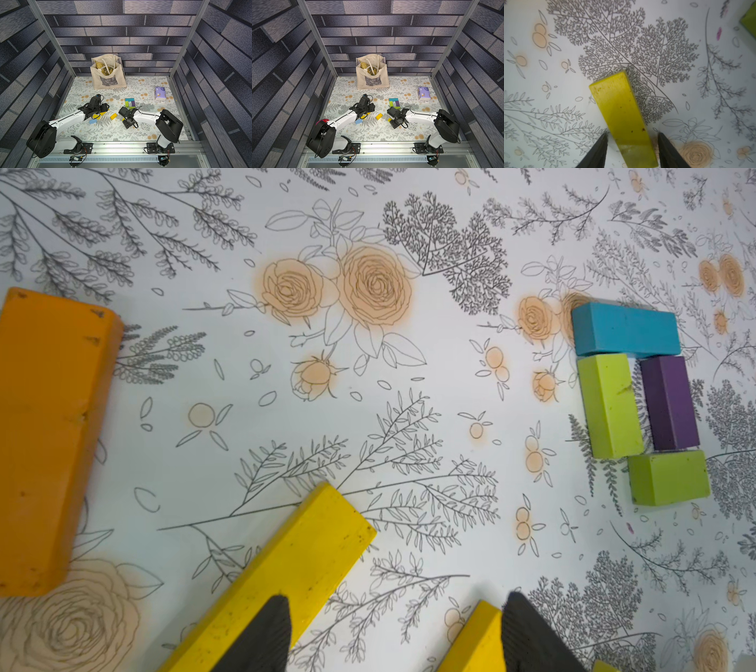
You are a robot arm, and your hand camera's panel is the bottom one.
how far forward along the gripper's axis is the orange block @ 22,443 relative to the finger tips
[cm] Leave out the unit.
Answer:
3.3
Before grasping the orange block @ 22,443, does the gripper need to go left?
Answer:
yep
